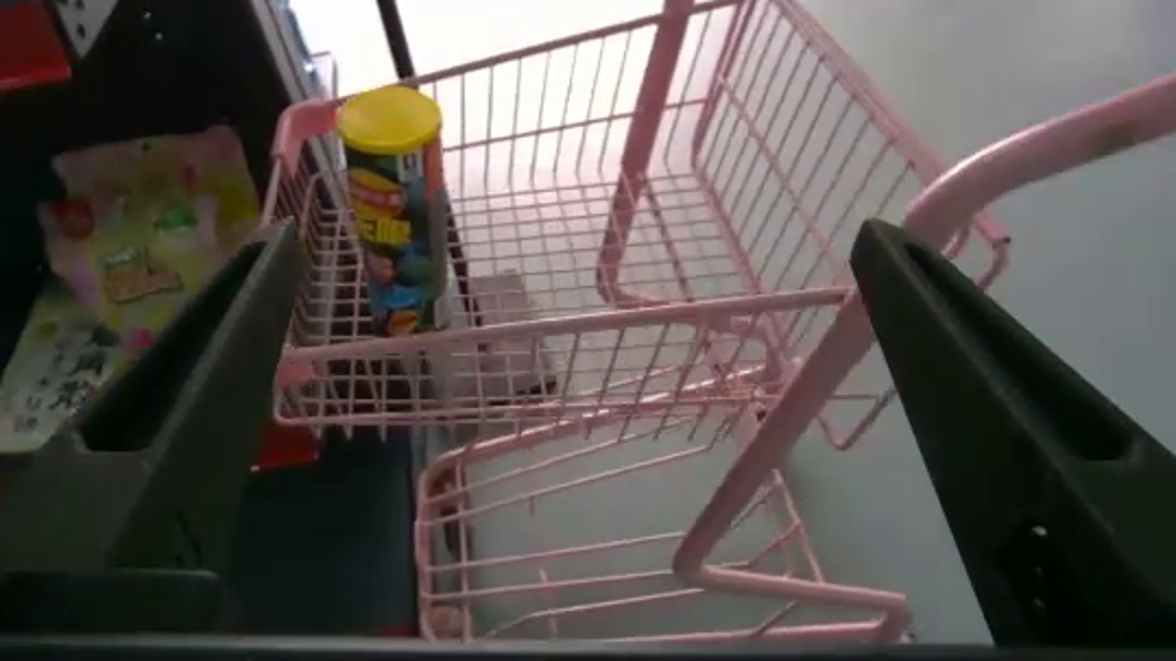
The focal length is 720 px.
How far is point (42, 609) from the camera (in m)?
0.062
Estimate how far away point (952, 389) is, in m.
0.093
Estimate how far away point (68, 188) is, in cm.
68.3
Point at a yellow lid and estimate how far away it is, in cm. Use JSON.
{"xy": [387, 116], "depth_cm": 47.4}
